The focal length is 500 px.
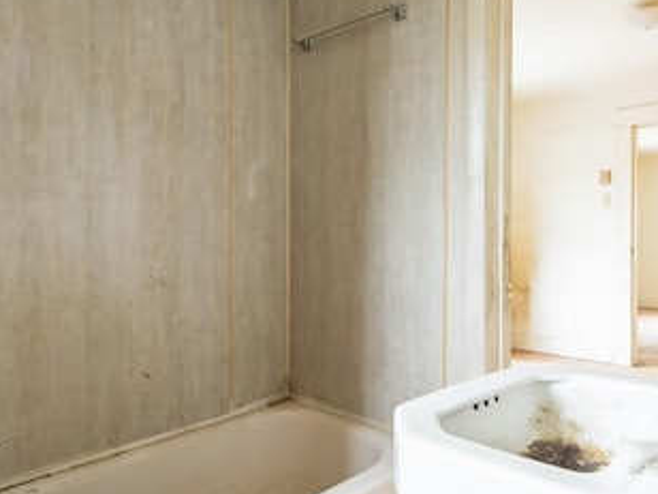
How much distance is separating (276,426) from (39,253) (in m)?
1.05

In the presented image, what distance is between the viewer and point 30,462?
1468 mm

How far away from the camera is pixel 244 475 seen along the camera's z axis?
6.07ft

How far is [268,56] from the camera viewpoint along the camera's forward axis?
79.8 inches

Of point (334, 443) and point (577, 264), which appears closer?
point (334, 443)

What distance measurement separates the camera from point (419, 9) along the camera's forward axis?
5.43 feet

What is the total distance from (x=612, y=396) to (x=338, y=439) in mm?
1142

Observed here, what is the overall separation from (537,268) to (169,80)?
12.5 ft

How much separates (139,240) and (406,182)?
3.02 feet

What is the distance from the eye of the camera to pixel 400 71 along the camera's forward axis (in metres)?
1.72

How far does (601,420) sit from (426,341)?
79cm

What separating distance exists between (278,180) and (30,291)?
0.98 metres

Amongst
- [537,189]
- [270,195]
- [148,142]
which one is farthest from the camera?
[537,189]

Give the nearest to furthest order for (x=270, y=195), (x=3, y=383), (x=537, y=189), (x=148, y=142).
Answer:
(x=3, y=383)
(x=148, y=142)
(x=270, y=195)
(x=537, y=189)

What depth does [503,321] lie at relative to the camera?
61.5 inches

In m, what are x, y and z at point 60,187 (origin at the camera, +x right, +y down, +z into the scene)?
(-0.80, -0.18, 1.50)

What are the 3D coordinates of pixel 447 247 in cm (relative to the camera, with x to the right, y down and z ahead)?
(39, 0, 161)

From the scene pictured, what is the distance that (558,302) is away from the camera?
14.3 ft

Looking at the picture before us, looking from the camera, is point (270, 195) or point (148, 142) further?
point (270, 195)

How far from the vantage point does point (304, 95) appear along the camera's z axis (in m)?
2.04

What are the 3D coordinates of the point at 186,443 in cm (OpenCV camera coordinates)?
(-48, 67, 172)

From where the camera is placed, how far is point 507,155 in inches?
60.8

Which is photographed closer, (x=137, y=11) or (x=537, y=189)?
(x=137, y=11)
